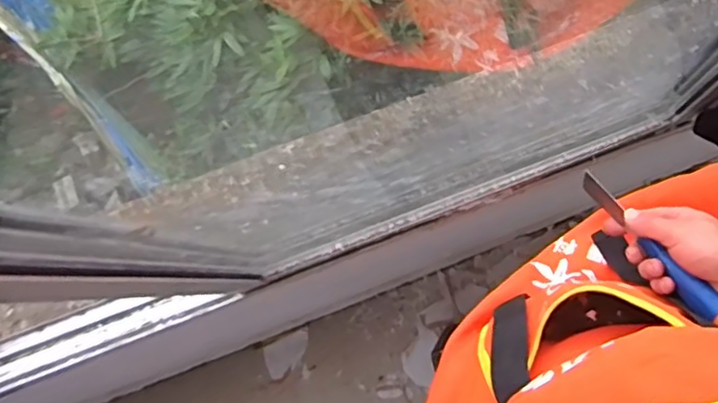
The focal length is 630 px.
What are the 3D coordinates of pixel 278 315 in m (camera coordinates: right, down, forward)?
(-0.199, 0.297, 1.795)

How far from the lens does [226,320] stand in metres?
1.800

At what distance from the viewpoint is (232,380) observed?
180.8cm

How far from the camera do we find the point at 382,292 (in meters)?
1.783

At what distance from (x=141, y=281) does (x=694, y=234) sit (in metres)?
0.459

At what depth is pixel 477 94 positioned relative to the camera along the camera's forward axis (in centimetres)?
89.4

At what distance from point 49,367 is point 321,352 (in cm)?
92.8

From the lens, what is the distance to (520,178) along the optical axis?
0.824 metres

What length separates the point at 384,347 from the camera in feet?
5.874

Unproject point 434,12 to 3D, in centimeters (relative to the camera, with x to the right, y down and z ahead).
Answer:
(33.6, -84.5, 273.8)

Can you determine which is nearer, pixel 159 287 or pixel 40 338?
pixel 159 287

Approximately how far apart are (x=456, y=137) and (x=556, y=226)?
3.059ft

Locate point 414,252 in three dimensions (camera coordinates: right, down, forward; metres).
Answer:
(0.157, 0.139, 1.750)

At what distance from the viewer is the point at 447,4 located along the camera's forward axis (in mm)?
2726

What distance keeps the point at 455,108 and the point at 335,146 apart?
0.182 m

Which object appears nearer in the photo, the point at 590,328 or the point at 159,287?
the point at 590,328

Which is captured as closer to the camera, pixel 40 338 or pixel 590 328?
pixel 590 328

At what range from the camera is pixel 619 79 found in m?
0.842

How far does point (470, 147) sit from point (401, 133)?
0.343 feet

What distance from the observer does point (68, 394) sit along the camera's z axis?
1814 mm

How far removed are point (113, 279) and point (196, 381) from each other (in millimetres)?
1340

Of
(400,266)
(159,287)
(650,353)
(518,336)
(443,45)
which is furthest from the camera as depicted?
(443,45)

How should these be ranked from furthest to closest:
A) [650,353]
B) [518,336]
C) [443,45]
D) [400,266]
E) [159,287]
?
1. [443,45]
2. [400,266]
3. [159,287]
4. [518,336]
5. [650,353]
